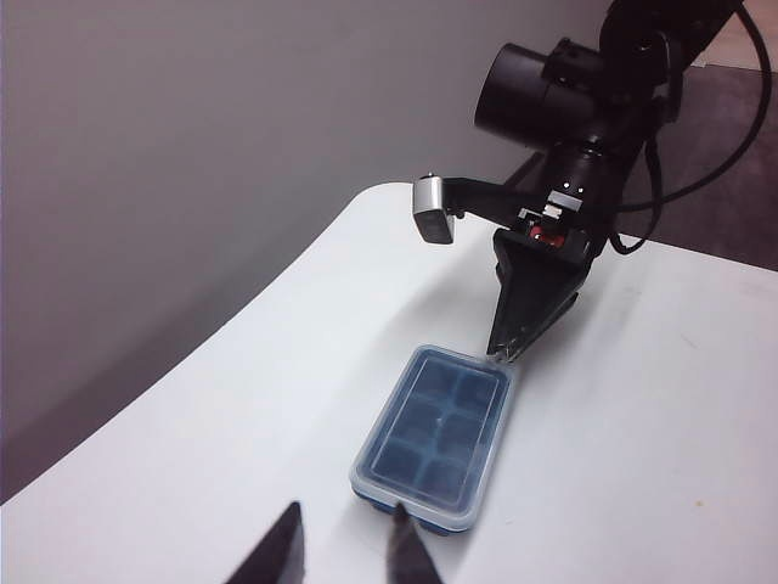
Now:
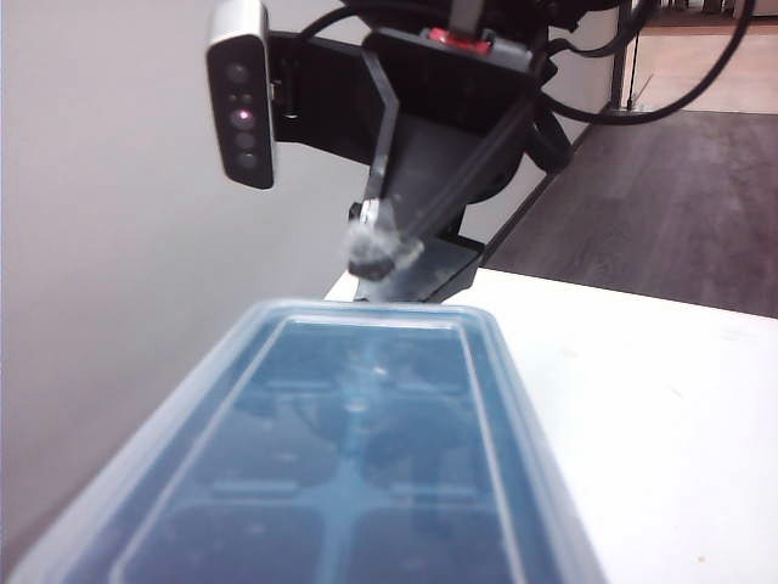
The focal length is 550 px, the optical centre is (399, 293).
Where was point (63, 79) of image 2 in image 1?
out of view
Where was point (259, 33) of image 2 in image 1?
moved
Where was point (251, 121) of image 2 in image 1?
moved
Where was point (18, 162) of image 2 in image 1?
[21, 49]
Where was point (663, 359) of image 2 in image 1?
[678, 308]
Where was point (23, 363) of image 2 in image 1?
[22, 262]
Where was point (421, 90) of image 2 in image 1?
moved
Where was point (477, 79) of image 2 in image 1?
moved
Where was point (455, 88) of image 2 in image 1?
moved
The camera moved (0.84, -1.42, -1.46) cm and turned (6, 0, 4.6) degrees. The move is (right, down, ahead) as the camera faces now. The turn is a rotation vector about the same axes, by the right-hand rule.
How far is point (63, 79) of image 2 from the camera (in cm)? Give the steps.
In image 1: out of view, so can't triangulate
Estimated depth ≈ 55.1 cm
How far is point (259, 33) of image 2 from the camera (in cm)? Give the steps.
In image 1: it moved, so can't triangulate
Estimated depth ≈ 20.5 cm
